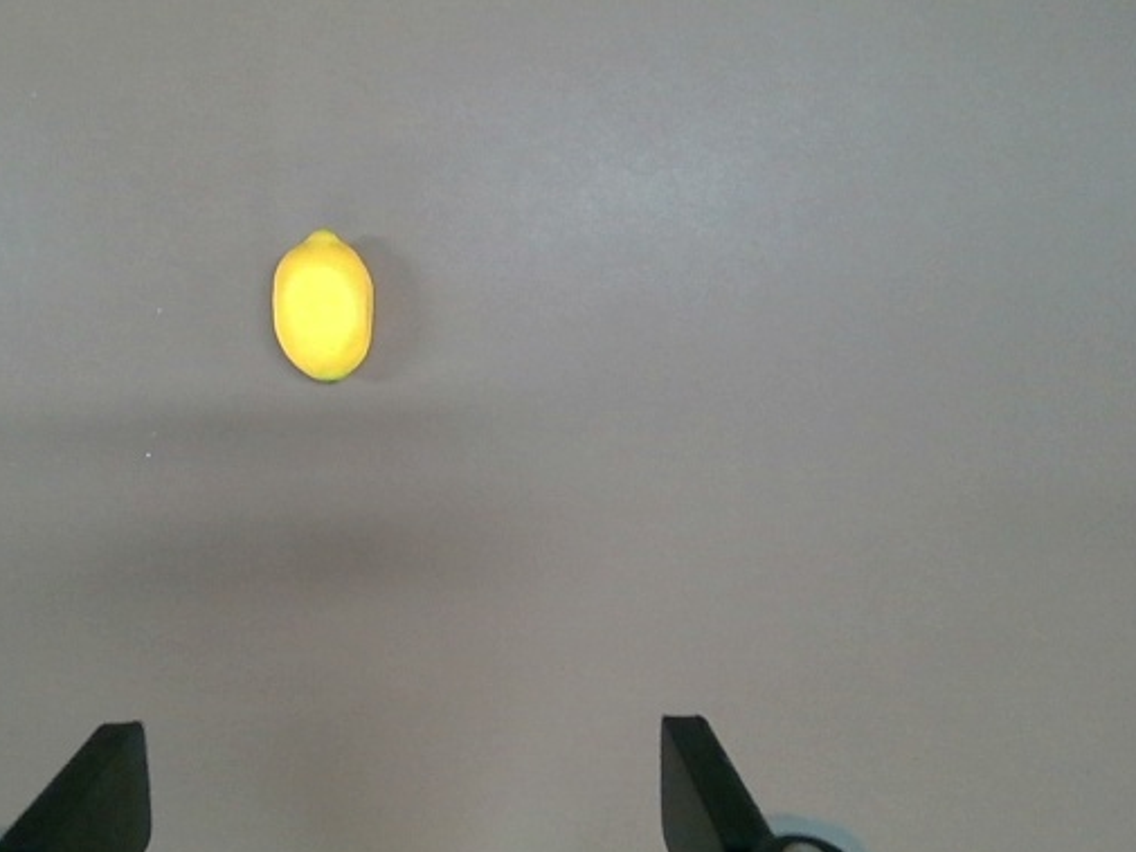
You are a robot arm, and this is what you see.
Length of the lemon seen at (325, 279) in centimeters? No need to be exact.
roughly 9 cm
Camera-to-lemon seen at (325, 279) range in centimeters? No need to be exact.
roughly 51 cm
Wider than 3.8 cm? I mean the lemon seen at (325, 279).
yes
